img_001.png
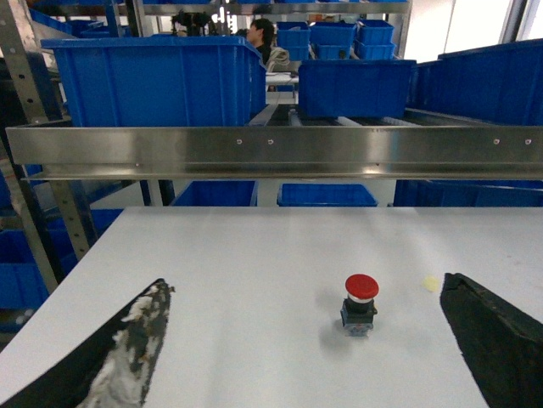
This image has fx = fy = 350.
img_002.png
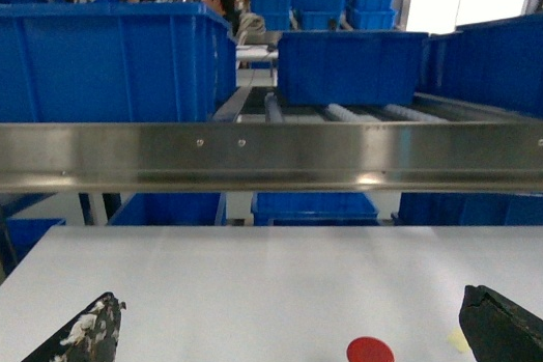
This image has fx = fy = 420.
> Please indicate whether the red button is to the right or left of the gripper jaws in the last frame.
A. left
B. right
B
